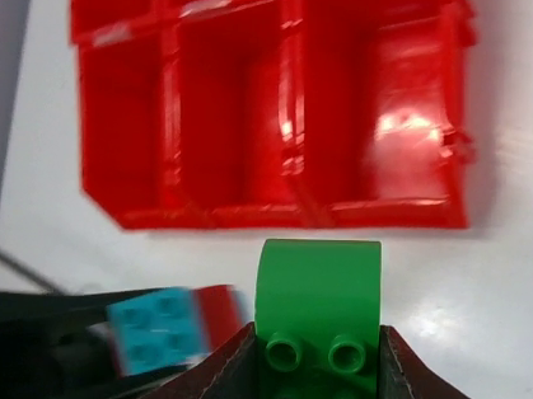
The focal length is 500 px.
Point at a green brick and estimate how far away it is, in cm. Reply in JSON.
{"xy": [318, 287], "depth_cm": 13.1}
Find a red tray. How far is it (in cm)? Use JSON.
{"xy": [253, 98], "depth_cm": 46.8}
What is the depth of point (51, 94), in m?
0.612
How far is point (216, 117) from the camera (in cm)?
45.1
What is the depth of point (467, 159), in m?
0.346
